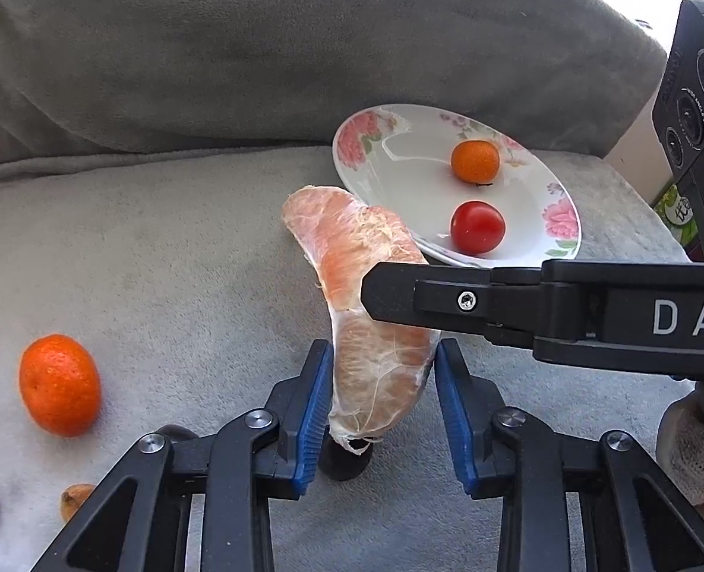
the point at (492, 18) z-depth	20.4 centimetres.
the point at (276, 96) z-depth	21.6 centimetres.
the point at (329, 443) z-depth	12.4 centimetres.
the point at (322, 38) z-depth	18.5 centimetres.
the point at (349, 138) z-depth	22.3 centimetres.
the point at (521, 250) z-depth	21.2 centimetres.
